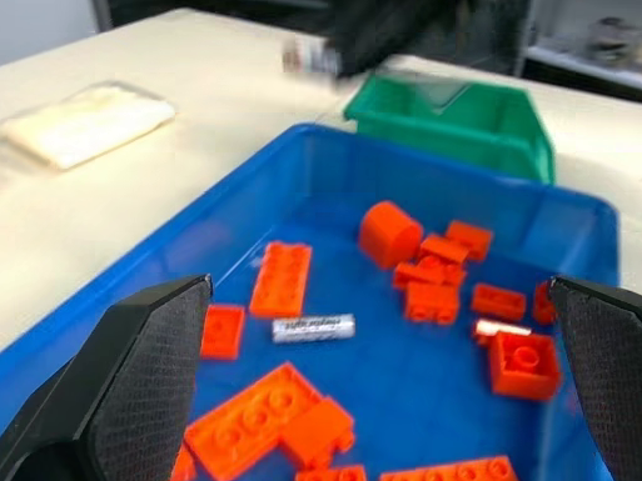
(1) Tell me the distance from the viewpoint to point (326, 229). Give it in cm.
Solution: 35.8 cm.
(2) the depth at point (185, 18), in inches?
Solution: 32.1 in.
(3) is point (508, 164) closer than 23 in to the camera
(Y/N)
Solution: Y.
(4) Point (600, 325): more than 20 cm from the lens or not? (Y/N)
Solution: N.
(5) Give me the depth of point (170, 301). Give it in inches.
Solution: 3.2 in.
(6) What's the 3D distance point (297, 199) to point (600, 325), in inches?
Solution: 12.2 in.
